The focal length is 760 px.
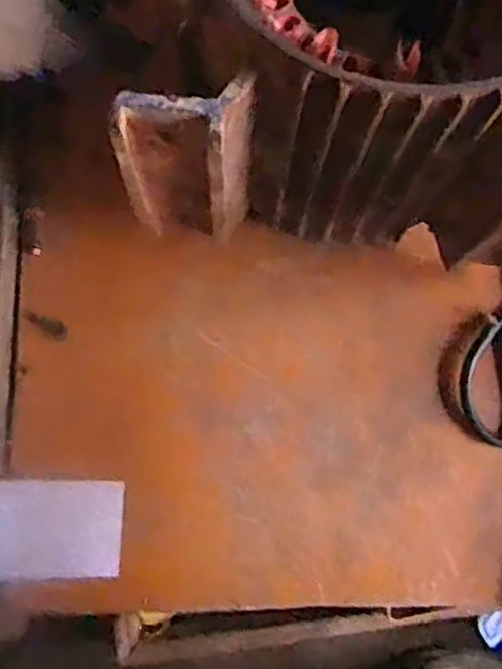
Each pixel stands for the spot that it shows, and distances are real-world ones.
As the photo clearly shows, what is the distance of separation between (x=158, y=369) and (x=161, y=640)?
0.22 m

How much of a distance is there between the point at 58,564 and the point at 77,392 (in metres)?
0.11

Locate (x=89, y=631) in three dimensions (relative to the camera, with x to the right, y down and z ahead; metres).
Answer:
(-0.141, 0.257, 0.695)

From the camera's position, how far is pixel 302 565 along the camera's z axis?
523mm

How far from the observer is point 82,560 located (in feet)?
1.71

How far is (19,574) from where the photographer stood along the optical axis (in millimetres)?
514

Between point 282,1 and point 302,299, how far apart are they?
214 mm

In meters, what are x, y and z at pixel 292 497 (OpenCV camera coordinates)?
(0.028, 0.110, 0.532)

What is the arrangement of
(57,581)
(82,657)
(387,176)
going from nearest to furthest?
(387,176)
(57,581)
(82,657)

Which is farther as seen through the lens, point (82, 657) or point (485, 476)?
point (82, 657)

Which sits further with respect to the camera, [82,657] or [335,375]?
[82,657]

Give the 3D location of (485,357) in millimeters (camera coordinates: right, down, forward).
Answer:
(167, 15, 544)

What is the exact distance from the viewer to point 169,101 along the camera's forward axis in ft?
1.12

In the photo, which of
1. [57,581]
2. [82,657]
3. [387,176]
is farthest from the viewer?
[82,657]

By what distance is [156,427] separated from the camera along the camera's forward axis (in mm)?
549

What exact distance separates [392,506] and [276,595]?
97mm

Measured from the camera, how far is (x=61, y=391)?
0.55 meters

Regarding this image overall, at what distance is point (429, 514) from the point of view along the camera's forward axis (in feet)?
1.73

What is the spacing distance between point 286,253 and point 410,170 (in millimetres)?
160

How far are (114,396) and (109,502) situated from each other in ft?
0.24

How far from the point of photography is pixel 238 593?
20.50 inches

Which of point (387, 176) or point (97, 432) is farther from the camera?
point (97, 432)

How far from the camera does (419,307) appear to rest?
540mm
